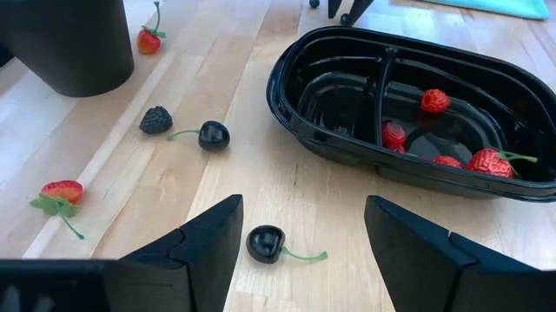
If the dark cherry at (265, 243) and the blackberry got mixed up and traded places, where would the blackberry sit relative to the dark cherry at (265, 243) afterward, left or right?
right
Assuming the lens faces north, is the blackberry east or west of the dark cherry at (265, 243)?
west
